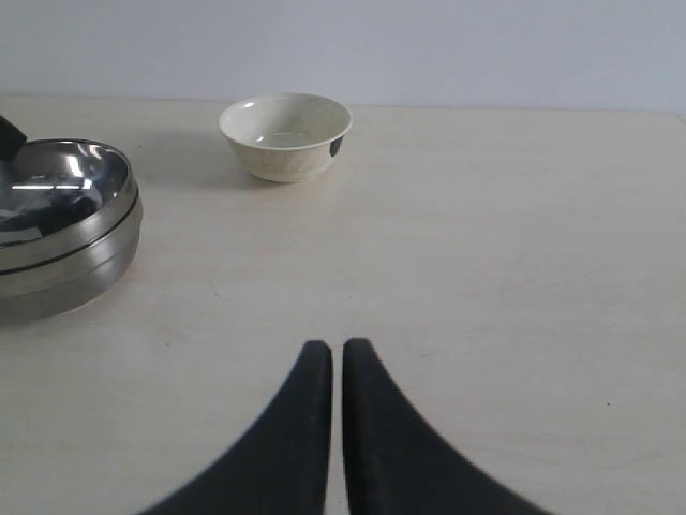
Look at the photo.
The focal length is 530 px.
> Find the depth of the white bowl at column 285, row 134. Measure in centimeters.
56.1 centimetres
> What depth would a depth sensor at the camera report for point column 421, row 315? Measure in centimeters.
36.1 centimetres
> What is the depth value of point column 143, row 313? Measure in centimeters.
35.9 centimetres
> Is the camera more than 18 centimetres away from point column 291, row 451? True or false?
false
